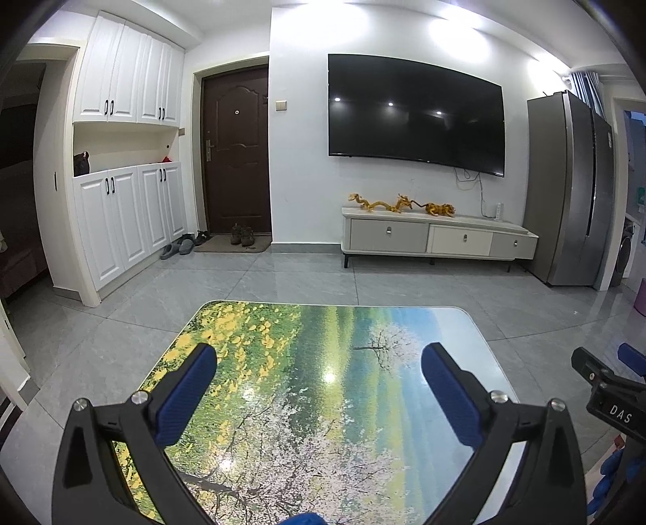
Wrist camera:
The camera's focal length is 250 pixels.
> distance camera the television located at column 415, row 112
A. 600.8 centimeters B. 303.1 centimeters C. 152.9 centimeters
C. 152.9 centimeters
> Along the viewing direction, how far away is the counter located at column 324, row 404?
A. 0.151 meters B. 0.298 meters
B. 0.298 meters
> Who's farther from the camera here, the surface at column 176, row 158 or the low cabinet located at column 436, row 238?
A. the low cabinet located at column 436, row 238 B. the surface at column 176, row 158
B. the surface at column 176, row 158
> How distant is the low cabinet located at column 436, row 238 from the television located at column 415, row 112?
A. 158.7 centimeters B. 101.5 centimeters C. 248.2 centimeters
B. 101.5 centimeters
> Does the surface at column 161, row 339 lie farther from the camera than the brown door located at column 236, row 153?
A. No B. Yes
A. No
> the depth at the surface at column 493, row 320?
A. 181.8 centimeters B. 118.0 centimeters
B. 118.0 centimeters
